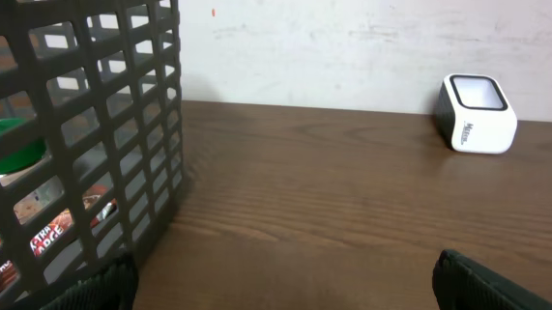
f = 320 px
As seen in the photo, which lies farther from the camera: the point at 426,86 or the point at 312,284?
point at 426,86
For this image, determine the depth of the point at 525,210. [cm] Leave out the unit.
35.7
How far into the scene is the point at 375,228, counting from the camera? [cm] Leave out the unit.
33.4
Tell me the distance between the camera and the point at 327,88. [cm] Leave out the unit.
59.1
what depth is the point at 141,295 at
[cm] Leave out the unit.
26.6
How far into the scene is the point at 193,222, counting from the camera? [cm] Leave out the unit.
34.1
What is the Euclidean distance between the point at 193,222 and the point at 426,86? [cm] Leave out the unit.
46.9
